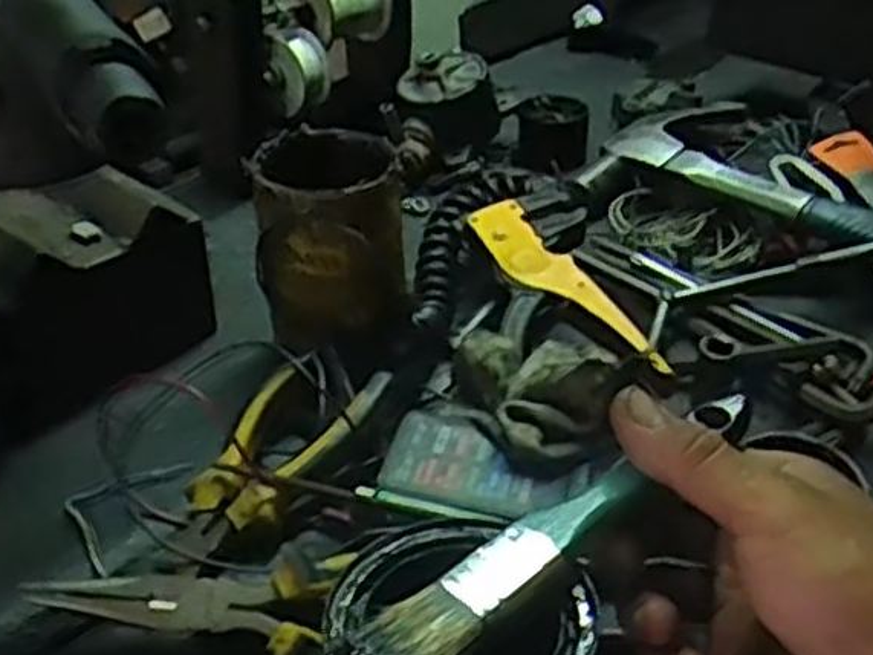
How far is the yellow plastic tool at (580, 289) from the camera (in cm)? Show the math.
Edge pixels: (492, 205), (662, 374)
Real size across the view ≈ 13.1 cm
Size in pixels = √((662 − 492)² + (374 − 205)²) = 240 px
Focal length ≈ 1050 px
Distance from the camera = focal length × real size / size in pixels = 1050 × 13.1 / 240 = 57.3 cm
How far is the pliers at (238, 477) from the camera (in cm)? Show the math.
Edge pixels: (381, 372), (242, 560)
Real size across the view ≈ 10.8 cm
Size in pixels = √((381 − 242)² + (560 − 372)²) = 234 px
Distance from the camera = focal length × real size / size in pixels = 1050 × 10.8 / 234 = 48.5 cm
